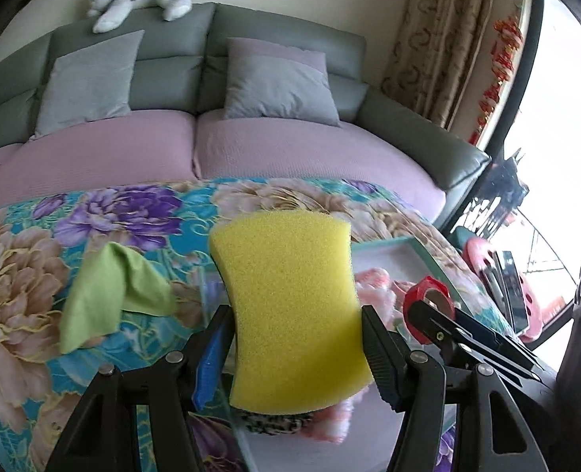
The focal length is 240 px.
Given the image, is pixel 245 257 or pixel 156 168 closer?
pixel 245 257

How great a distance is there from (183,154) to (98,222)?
0.946 ft

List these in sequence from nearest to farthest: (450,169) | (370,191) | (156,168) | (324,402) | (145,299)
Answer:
(324,402) → (145,299) → (156,168) → (370,191) → (450,169)

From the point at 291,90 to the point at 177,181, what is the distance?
1.791ft

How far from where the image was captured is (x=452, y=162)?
71.1cm

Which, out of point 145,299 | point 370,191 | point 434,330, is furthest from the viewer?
point 370,191

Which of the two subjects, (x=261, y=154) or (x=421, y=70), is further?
(x=421, y=70)

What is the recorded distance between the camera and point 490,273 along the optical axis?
1.193 feet

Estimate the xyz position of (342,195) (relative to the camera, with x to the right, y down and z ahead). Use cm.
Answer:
(9.6, -7.5, 43.7)

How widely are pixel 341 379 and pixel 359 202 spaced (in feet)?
1.226

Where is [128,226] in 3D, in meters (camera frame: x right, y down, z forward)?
(-0.212, -0.015, 0.267)

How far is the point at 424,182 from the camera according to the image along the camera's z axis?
2.286 ft

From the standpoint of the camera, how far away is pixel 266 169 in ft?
1.545

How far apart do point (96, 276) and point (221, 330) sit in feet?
0.508

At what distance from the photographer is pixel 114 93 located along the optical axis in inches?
20.76

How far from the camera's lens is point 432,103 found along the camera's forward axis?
37.51 inches

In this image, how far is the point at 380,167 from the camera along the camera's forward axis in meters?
0.618

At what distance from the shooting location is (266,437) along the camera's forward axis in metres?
0.141

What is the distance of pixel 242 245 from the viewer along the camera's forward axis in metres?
0.110

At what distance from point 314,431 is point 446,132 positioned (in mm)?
1054

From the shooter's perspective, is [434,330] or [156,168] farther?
[156,168]

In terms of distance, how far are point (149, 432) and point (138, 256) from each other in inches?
6.35

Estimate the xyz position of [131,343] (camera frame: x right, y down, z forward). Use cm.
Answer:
(-14.4, 9.4, 16.9)
